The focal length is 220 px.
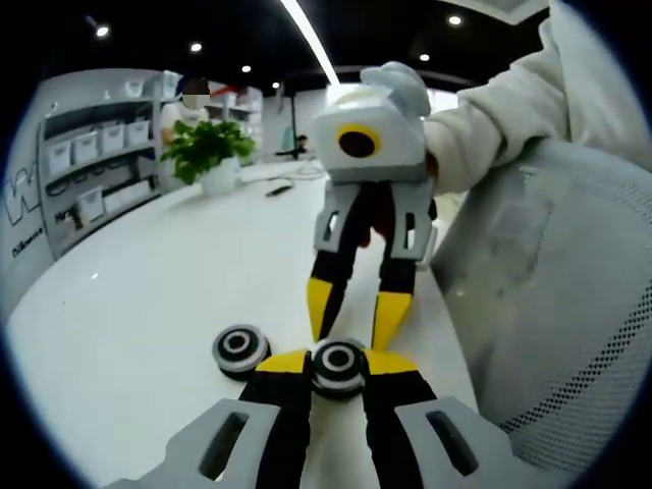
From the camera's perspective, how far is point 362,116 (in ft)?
0.352

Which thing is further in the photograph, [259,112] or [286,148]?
[259,112]

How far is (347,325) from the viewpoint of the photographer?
173mm

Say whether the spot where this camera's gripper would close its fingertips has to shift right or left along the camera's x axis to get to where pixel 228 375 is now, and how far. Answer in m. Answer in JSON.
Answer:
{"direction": "left", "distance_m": 0.077}

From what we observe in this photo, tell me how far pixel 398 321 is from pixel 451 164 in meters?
0.164

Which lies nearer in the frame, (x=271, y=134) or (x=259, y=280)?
(x=259, y=280)

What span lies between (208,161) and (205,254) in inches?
18.57

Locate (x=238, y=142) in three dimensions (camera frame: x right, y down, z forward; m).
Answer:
(-0.315, -0.365, 0.617)

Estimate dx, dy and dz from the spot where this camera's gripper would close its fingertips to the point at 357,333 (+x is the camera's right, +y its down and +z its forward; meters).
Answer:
(0.016, 0.009, 0.049)

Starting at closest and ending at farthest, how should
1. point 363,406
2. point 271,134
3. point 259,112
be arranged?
point 363,406
point 259,112
point 271,134

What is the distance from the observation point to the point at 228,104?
8.626ft

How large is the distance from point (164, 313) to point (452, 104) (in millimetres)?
6158

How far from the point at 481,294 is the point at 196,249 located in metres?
0.412

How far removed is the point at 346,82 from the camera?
4144 mm

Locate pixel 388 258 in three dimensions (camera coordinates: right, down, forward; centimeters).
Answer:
(3.7, 0.5, 14.1)

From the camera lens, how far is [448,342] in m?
0.145

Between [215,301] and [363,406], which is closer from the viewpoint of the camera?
[363,406]

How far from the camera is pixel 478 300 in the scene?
0.195 meters

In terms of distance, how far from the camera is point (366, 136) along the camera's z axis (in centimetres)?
11.7

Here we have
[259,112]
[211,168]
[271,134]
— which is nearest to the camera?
[211,168]

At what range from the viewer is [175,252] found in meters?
0.306

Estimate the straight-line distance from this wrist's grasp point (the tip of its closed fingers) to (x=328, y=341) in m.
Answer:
0.024

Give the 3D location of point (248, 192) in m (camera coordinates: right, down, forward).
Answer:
(-0.291, -0.201, 0.690)

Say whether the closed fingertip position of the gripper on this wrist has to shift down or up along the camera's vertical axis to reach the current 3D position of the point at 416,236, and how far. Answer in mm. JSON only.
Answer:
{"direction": "up", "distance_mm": 68}

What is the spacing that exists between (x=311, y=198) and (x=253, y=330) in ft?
1.451

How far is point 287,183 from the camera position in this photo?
0.762 m

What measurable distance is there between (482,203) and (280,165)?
1456mm
